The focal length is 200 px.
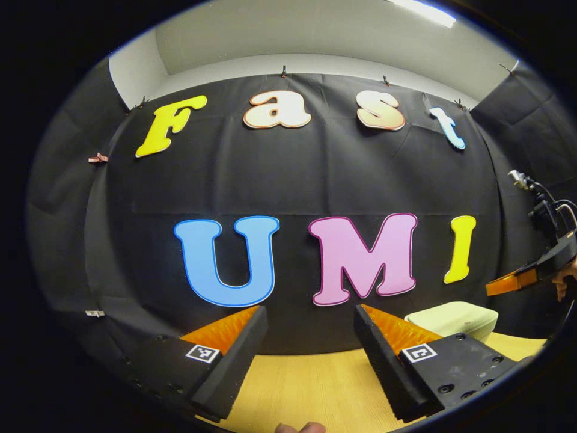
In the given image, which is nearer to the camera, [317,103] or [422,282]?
[422,282]

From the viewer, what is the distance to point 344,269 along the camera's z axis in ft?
1.701

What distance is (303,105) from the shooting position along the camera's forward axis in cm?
56.7

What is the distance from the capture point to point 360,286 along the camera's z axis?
51.1cm

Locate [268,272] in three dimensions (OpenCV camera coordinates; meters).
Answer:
(-0.057, 0.176, 0.516)

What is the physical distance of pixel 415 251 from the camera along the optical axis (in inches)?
19.62

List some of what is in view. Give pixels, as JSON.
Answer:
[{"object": "small square black-and-white tag", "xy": [419, 353]}, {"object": "looping black cable", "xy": [568, 210]}]

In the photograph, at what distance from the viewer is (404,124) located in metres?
0.534

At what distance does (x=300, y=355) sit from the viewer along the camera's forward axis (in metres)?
0.540

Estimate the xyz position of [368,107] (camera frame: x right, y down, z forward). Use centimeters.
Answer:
(27.8, -45.4, 55.4)

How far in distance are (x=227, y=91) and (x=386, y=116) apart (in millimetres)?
628

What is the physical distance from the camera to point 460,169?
0.506m

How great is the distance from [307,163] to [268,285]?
417mm

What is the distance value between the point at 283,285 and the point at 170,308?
0.440 m

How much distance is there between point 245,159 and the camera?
1.834 feet

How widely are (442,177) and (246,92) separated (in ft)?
2.667
